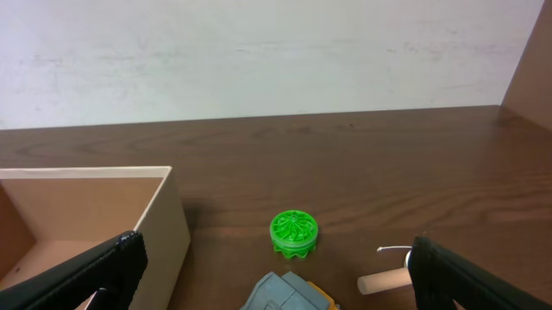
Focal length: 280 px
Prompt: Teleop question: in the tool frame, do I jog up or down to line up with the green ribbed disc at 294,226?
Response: down

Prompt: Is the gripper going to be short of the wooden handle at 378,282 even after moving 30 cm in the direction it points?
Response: No.

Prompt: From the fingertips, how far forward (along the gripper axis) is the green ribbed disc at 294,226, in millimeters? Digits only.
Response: 166

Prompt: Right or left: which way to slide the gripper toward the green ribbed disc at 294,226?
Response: right

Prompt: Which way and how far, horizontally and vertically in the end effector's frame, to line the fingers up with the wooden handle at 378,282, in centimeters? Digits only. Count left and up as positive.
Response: -9.4, -13.9

